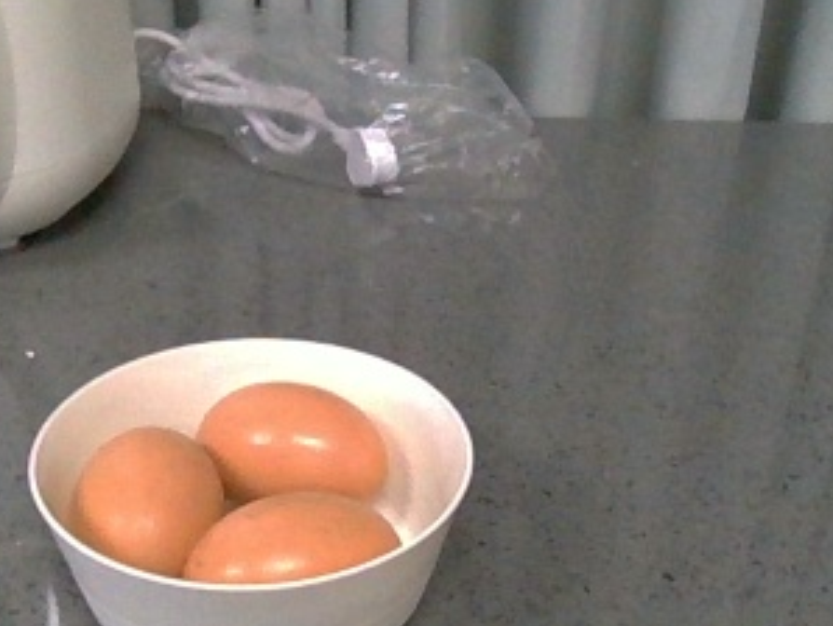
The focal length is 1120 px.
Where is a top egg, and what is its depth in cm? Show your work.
Location: (275, 434)
Edges: (202, 442), (381, 438)
Span in the image = √((381 - 202)² + (442 - 438)²) = 179 px
Physical span ≈ 5.3 cm
Distance = focal length · physical span / span in the image = 1120 · 5.3 / 179 = 33.2 cm
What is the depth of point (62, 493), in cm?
30.2
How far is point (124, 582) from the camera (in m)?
0.268
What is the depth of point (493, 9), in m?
0.721
